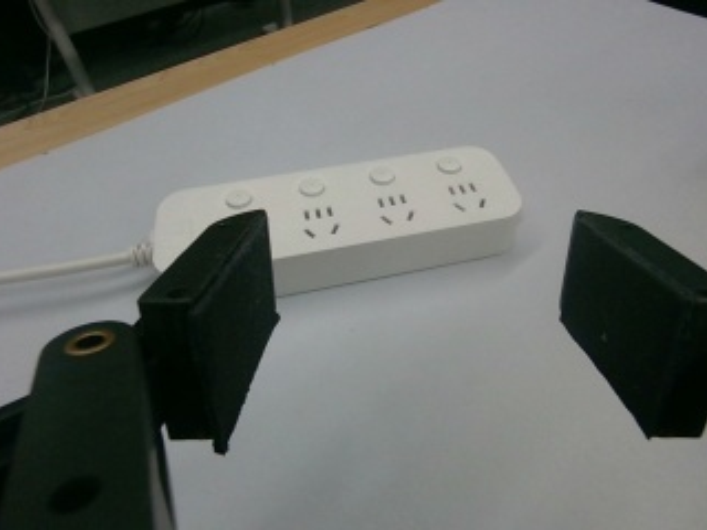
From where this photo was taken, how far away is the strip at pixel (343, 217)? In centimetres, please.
27
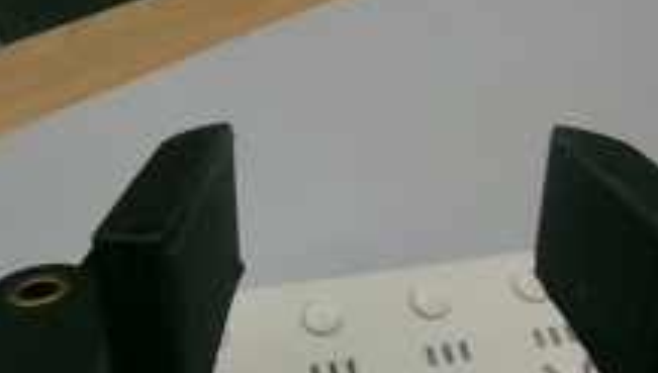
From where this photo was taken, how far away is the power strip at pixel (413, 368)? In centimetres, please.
23
